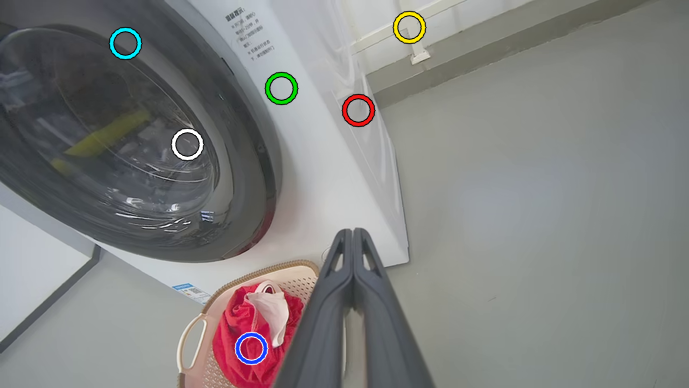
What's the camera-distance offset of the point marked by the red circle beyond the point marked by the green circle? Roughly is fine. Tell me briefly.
The point marked by the red circle is 16 centimeters farther back.
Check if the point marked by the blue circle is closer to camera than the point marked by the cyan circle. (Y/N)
N
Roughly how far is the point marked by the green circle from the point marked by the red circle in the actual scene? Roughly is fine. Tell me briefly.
I get 19 centimeters.
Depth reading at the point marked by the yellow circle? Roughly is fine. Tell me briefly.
The camera is 94 centimeters from the point marked by the yellow circle.
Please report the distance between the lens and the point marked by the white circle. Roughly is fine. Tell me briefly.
Around 41 centimeters.
